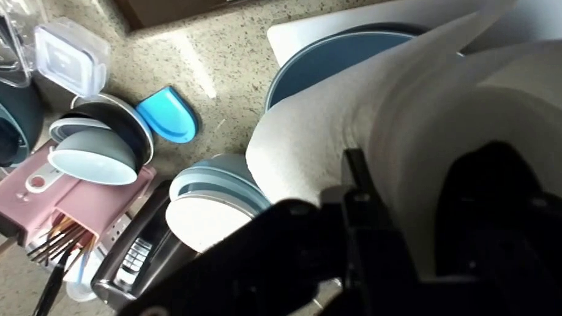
Say how much deeper the spot at (136, 244) sits than the spot at (373, 221). Round it. Reply in plain English.
From the camera, the spot at (136, 244) is more distant than the spot at (373, 221) by 0.67m.
How far is the spot at (45, 18) from the spot at (373, 221)? Round it. Reply in plain English.
Measured point to point, the spot at (45, 18) and the spot at (373, 221) are 0.83m apart.
Checking: how far is the spot at (134, 100) from the spot at (136, 244)? Round it. Reply in plain English.
The segment joining the spot at (134, 100) and the spot at (136, 244) has a length of 0.26m.
